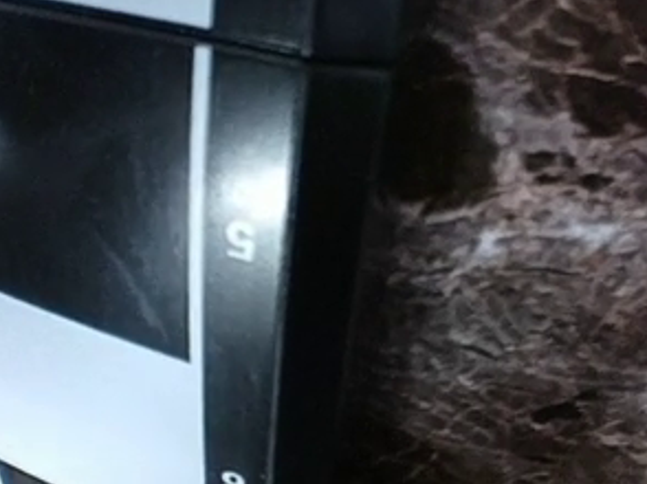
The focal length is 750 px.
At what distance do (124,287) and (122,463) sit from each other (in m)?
0.03

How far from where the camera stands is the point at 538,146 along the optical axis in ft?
0.22

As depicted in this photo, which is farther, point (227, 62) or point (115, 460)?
point (115, 460)

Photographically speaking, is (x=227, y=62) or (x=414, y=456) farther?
(x=414, y=456)

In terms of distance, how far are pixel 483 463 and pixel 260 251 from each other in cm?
4.5

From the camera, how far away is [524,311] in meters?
0.08

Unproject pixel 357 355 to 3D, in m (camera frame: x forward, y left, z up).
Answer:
(0.087, -0.004, -0.013)

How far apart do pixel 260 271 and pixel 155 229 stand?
0.40 inches

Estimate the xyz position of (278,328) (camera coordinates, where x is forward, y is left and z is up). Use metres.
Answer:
(0.066, 0.004, -0.008)

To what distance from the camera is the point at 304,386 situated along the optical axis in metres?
0.07

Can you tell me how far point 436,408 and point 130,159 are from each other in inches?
1.84

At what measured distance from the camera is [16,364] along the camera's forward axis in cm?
8.3

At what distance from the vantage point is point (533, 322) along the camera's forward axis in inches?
3.01

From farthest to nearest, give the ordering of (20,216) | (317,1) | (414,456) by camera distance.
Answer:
1. (414,456)
2. (20,216)
3. (317,1)

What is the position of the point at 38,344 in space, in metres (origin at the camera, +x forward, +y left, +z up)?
(0.079, 0.032, -0.012)

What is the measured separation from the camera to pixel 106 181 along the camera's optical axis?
0.06 m

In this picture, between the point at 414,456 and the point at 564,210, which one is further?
the point at 414,456

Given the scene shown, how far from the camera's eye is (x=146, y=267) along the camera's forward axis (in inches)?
2.65

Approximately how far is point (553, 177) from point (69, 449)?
2.56 inches

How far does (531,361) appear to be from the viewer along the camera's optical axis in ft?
0.26

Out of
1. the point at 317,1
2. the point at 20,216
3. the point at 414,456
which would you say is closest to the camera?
the point at 317,1

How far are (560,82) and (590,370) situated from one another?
33 mm

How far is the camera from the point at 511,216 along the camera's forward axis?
7.1 centimetres
